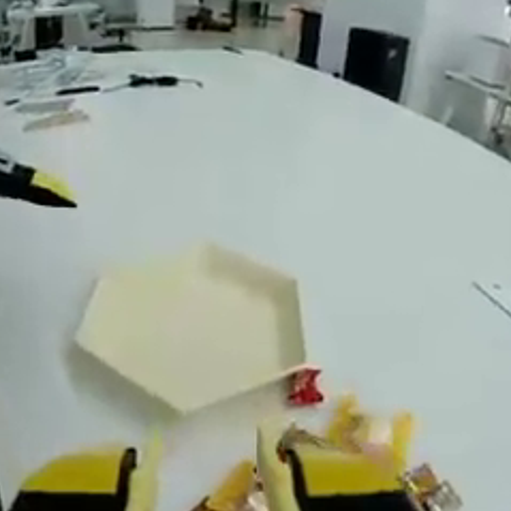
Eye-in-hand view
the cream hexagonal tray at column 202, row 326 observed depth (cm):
42.9
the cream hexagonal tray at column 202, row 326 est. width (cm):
20.2
